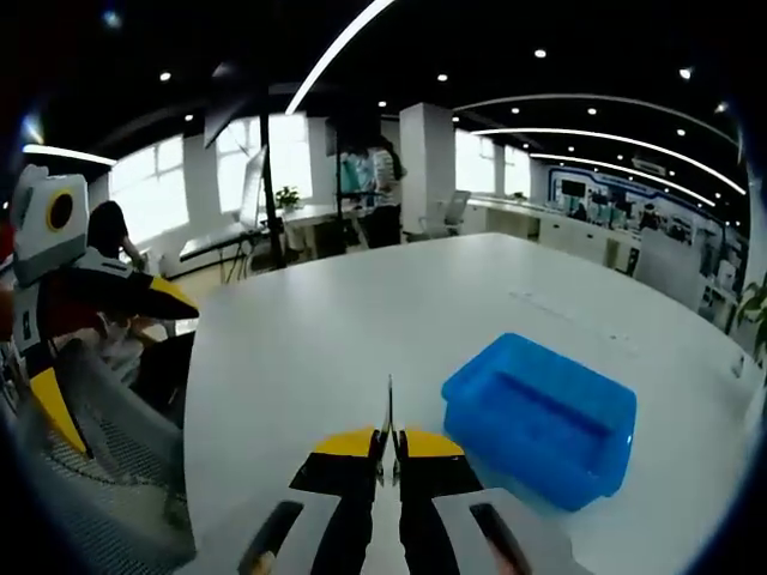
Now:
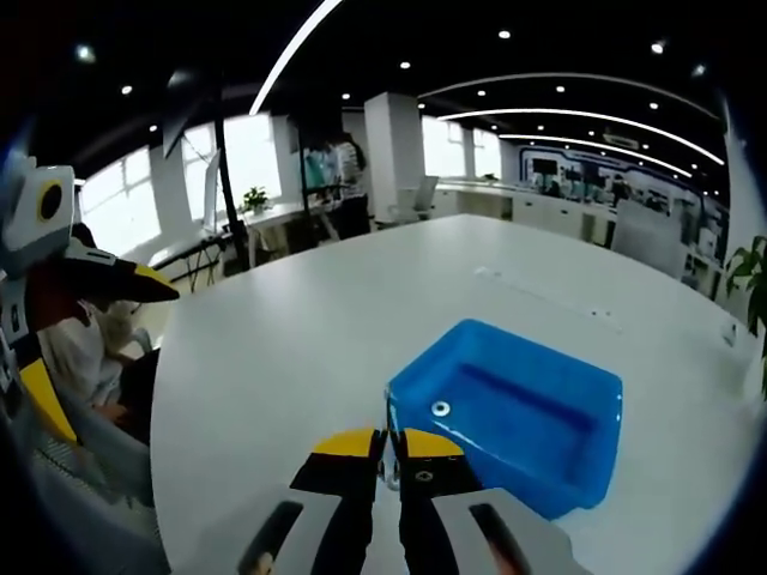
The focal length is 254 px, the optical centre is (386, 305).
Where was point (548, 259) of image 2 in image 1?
[574, 283]
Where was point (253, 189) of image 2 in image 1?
[285, 188]
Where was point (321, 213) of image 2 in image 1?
[353, 218]
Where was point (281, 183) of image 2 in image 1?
[312, 185]
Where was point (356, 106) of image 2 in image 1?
[393, 114]
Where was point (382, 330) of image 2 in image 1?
[425, 336]
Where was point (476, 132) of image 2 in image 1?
[507, 149]
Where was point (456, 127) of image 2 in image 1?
[488, 143]
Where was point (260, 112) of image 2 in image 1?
[296, 112]
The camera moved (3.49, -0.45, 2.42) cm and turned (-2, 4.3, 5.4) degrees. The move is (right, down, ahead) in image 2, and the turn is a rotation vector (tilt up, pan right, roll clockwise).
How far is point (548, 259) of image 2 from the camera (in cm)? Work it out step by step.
In image 1: (574, 283)
Lens distortion: too large to triangulate
Depth by eye ≈ 52.0 cm
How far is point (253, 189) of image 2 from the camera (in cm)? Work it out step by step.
In image 1: (285, 188)
Lens distortion: too large to triangulate
Depth by eye ≈ 240.6 cm
